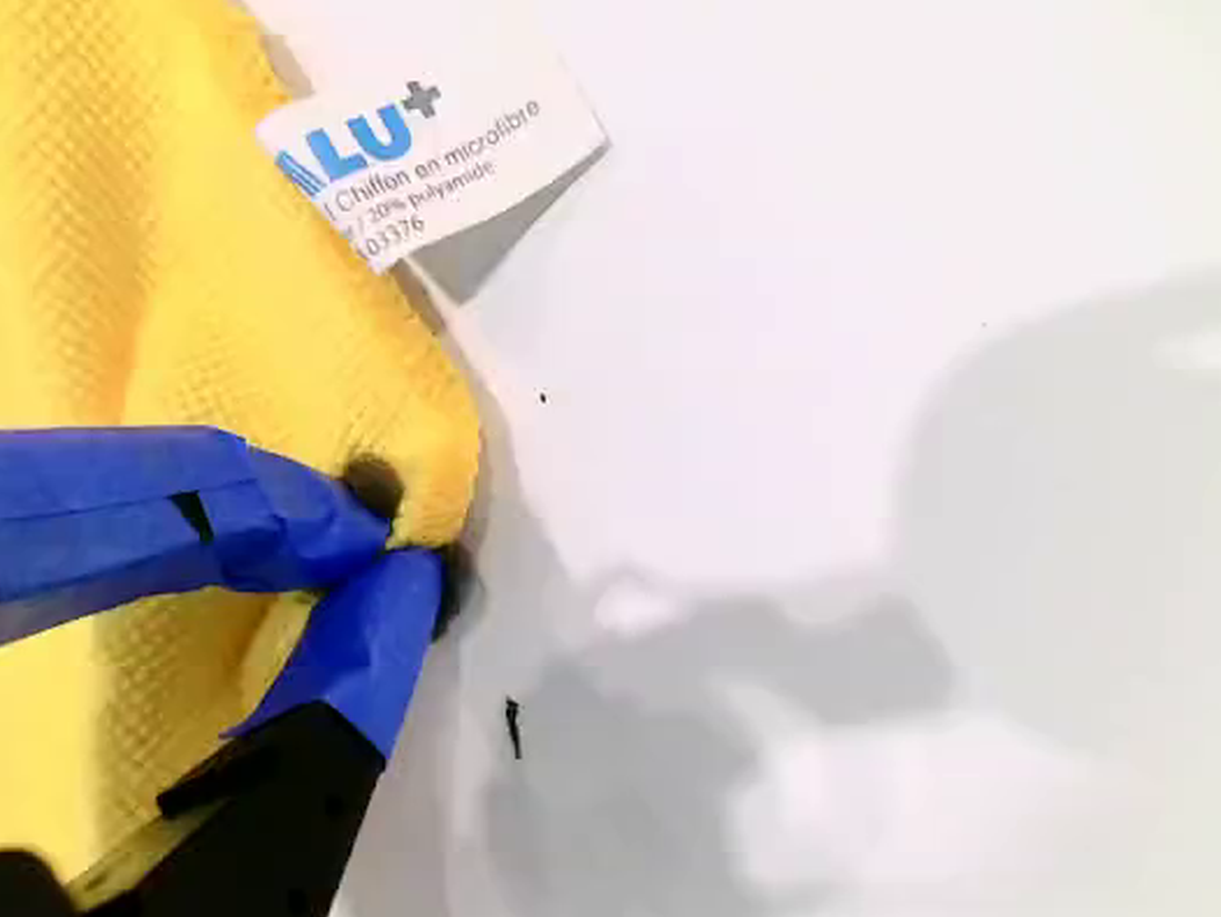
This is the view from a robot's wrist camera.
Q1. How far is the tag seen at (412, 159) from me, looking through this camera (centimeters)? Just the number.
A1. 14.7

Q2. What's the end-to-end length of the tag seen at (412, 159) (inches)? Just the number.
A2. 1.6

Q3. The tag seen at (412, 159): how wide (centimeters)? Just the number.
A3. 2.4

